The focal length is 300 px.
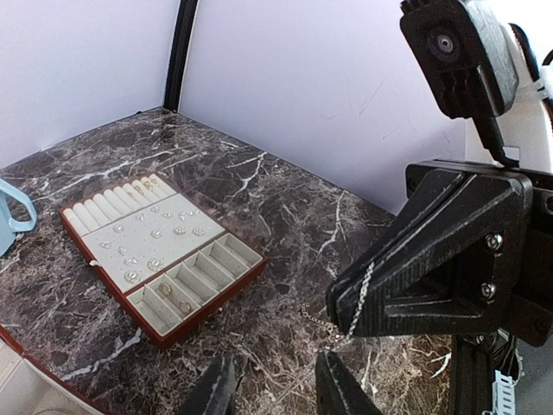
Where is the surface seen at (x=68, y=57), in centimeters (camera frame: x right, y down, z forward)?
(-35.8, -27.0, 39.8)

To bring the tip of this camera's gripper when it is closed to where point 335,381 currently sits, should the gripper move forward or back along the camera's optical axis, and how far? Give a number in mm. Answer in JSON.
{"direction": "back", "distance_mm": 23}

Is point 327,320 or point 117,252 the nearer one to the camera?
point 117,252

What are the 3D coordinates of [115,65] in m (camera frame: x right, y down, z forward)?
(-0.318, -0.296, 0.508)

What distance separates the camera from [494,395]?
0.25 m

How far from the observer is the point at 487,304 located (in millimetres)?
92

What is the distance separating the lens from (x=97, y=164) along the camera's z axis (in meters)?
0.42

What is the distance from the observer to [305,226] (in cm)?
43.8

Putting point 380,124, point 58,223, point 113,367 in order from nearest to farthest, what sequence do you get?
point 113,367
point 58,223
point 380,124

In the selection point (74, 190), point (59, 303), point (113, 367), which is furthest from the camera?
point (74, 190)

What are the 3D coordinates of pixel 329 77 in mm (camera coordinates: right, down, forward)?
(120, -260, 543)

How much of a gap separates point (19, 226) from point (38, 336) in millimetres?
142

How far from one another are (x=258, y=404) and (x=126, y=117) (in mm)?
638

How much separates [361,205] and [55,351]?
509mm

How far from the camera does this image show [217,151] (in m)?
0.55

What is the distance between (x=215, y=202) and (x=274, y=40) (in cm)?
37.7

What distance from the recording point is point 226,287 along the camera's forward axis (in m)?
0.29

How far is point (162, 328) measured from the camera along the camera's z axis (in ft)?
0.77

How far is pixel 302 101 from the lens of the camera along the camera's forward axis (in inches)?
23.27

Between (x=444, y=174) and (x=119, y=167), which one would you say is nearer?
(x=444, y=174)

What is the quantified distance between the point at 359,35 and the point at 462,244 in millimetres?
528

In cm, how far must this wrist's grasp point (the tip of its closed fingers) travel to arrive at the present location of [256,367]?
18.2

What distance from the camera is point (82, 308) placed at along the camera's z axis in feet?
0.79

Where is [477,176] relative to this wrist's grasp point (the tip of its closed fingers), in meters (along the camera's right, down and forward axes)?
(0.080, -0.067, 0.005)

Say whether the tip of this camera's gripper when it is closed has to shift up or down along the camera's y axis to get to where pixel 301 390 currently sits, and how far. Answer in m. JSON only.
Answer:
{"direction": "down", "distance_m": 0.115}

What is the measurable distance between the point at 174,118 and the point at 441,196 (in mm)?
621
